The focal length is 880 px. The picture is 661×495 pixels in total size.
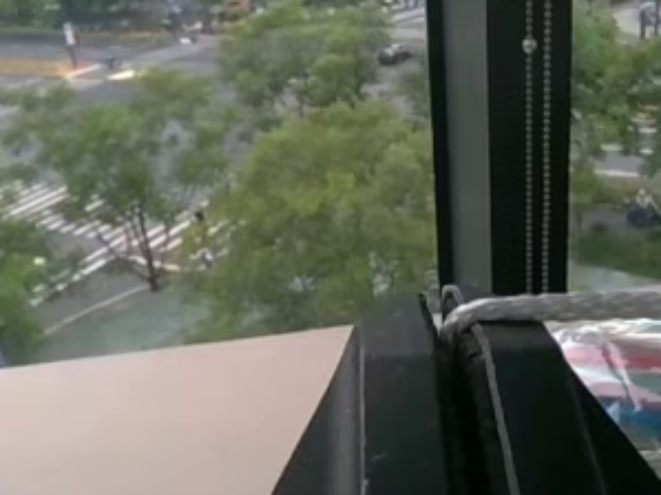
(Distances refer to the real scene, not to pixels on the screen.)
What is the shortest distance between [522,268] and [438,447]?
2.542 feet

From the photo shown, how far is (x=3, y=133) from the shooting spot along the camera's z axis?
1.033 m

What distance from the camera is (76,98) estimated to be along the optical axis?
1024mm

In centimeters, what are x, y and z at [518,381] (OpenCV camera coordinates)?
(1.6, 1.2, 7.5)

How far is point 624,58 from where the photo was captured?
3.594 ft

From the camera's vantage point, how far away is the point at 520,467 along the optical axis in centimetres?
6.6

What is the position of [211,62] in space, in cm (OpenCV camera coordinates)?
(-13.7, -21.4, 101.8)

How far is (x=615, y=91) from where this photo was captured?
1.111 metres

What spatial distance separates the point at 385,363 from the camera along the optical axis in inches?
3.16

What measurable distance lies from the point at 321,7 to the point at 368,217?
0.856 ft

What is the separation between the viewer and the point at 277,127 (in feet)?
3.436

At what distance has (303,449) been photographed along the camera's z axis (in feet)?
0.245

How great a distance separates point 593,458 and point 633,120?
1139 mm

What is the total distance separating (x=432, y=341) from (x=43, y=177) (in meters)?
1.036

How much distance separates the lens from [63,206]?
106.8cm

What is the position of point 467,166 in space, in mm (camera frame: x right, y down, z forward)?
(136, -79, 862)
